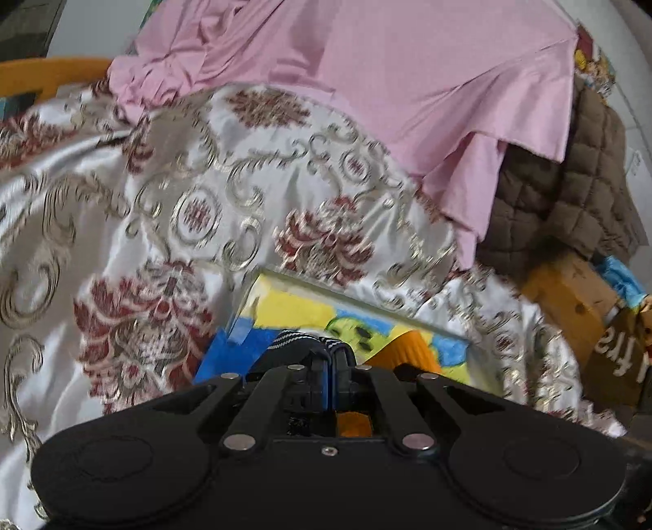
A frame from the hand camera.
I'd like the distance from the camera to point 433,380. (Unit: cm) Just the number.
9.2
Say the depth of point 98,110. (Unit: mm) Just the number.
329
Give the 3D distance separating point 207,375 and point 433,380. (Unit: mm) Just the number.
181
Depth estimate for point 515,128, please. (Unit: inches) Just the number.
22.5
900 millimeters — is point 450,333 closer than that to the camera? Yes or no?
yes
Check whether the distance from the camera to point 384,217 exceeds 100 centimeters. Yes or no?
no
